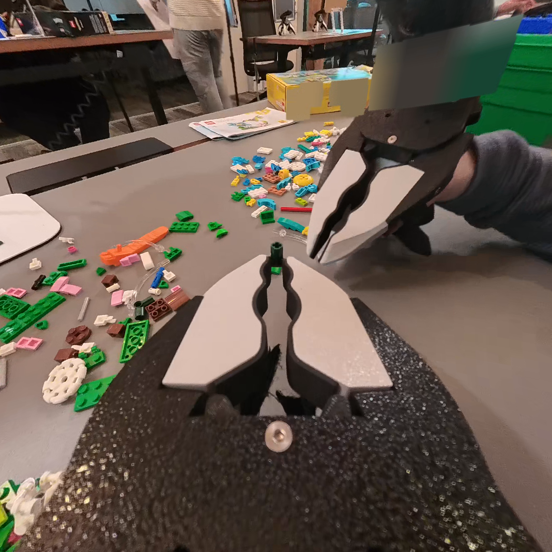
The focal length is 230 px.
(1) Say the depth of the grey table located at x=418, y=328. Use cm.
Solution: 18.4
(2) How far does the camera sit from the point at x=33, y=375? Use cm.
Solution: 16.6
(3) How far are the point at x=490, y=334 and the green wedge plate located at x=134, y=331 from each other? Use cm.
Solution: 27.7
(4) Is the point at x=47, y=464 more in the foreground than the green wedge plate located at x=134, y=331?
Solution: yes
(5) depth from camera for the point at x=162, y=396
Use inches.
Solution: 2.4
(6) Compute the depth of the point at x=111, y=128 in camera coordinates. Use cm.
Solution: 287.0
